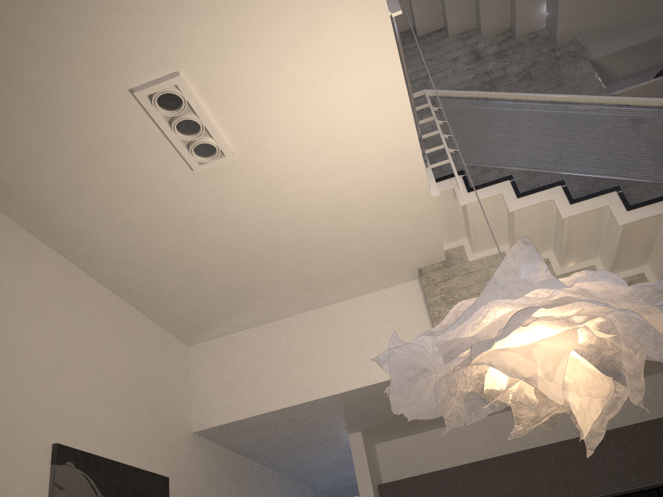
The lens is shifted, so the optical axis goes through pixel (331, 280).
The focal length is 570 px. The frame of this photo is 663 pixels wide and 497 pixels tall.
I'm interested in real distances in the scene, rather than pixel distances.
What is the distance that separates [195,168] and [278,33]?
0.98 metres

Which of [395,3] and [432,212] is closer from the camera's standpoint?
[395,3]

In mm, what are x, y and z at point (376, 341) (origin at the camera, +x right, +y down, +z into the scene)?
(381, 519, 4848)

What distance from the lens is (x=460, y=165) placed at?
5.20 meters

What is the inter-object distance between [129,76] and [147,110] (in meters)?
0.20

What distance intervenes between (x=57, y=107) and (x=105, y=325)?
177 cm

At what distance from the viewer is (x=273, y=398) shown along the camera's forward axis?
488cm

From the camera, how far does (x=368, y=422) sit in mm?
5577

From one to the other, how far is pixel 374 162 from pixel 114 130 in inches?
60.5

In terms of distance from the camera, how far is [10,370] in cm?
314

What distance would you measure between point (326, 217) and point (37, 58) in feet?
6.56

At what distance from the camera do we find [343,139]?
3.40 meters

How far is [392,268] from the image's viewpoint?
188 inches

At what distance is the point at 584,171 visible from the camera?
381 cm

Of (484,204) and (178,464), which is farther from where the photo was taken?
(178,464)

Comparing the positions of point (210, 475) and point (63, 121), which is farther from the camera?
point (210, 475)

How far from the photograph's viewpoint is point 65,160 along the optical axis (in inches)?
125

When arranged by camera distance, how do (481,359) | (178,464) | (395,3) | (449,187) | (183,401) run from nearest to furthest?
(481,359) < (395,3) < (449,187) < (178,464) < (183,401)

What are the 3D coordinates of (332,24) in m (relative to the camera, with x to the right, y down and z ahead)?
(0.00, -1.22, 2.74)

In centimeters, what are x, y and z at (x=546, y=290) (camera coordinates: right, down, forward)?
(72, 3, 192)

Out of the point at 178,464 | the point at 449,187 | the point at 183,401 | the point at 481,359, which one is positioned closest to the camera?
the point at 481,359

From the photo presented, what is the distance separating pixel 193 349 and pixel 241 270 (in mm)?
1311

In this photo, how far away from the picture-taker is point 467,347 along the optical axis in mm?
1623
